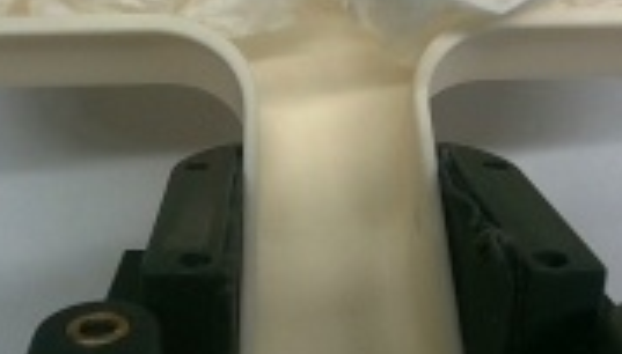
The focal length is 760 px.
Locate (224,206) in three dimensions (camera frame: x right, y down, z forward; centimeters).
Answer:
(-1.0, 0.3, 8.5)

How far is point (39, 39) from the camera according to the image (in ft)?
0.327

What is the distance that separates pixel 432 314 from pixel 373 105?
0.107ft

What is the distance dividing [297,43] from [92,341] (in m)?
0.064

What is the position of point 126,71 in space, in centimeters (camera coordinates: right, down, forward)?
(-2.8, -1.6, 11.3)

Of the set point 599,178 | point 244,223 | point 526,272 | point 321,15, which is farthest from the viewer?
point 599,178

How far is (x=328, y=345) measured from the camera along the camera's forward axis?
93mm

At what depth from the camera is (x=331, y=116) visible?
10.8 cm

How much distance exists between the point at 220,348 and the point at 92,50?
0.051 metres

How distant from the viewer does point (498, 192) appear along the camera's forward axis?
0.088 m

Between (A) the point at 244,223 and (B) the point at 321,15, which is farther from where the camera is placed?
(B) the point at 321,15

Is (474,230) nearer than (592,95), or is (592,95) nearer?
(474,230)

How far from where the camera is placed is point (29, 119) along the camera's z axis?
6.86 inches

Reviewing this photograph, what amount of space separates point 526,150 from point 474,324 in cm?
9.7

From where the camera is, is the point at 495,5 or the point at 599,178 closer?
the point at 495,5

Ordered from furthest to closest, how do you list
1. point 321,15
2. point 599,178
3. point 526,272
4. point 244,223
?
1. point 599,178
2. point 321,15
3. point 244,223
4. point 526,272

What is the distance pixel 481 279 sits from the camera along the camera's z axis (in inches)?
3.18

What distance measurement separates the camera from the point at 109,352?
6.4cm

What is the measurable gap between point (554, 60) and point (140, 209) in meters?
0.089

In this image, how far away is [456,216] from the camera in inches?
3.50

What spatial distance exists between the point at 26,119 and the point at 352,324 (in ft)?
0.369

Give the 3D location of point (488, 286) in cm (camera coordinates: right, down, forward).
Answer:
(1.8, 1.1, 7.9)

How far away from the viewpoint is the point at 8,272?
15.3cm
